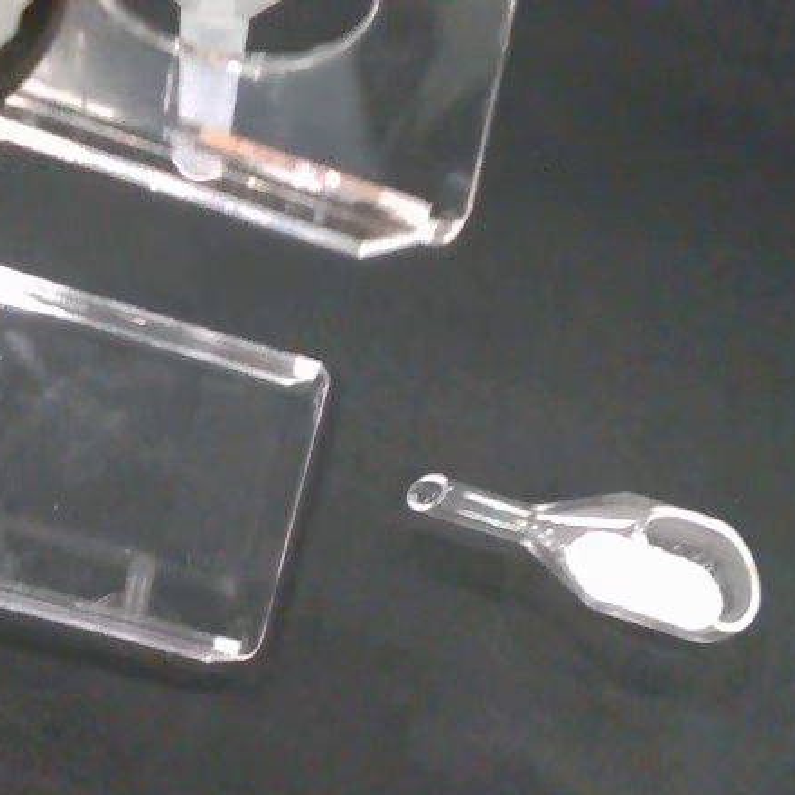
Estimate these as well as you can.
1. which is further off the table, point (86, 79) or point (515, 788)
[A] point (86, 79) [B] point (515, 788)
A
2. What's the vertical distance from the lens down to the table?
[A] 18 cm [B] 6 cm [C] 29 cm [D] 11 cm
C
